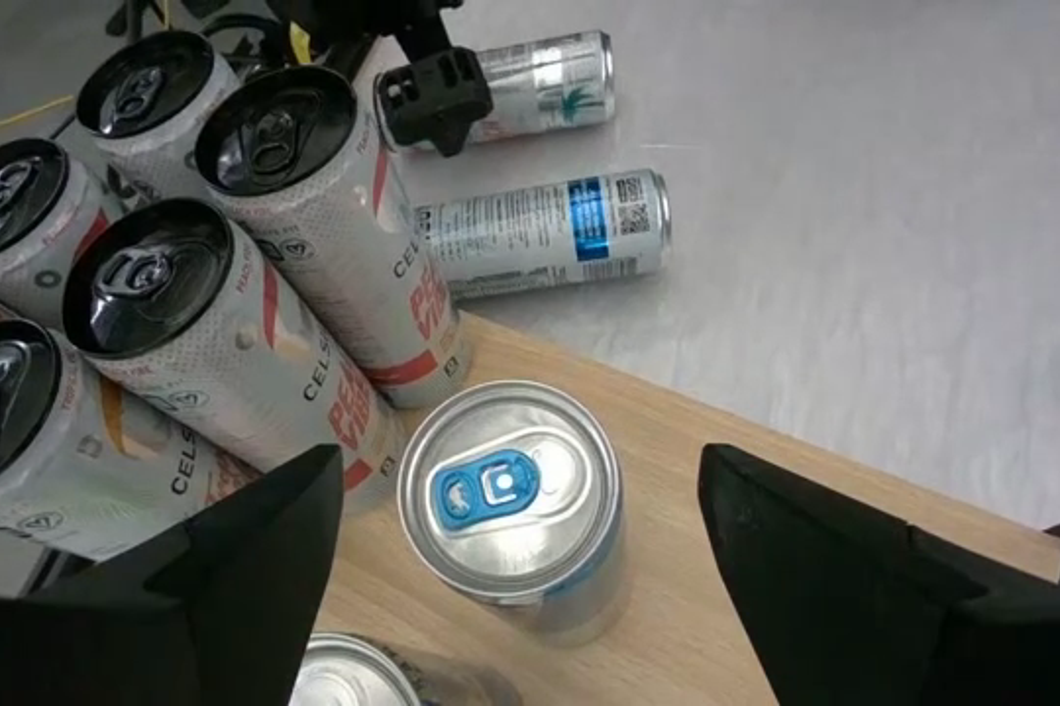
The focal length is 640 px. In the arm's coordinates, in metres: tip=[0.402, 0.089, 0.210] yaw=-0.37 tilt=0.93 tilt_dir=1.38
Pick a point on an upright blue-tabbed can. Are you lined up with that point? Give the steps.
Upright blue-tabbed can: pixel (509, 512)
Spot straight below the gripper: (541, 529)
Error right in the image ≈ -0.007 m
Error up in the image ≈ 0.005 m
Image right, in the arm's axes = (cos(yaw), sin(yaw)) = (cos(-0.37), sin(-0.37)) = (0.932, -0.362)
Image up, in the arm's axes = (-sin(yaw), cos(yaw)) = (0.362, 0.932)
Move = error right × image right + error up × image up = -0.007 × (0.932, -0.362) + 0.005 × (0.362, 0.932) = (-0.005, 0.007) m
New position = tip + move = (0.402, 0.089) + (-0.005, 0.007) = (0.397, 0.096) m
Distance to move = √((-0.005)² + 0.007²) = 0.009 m
Lined up (within 0.02 m)? 0.009 < 0.02, so yes
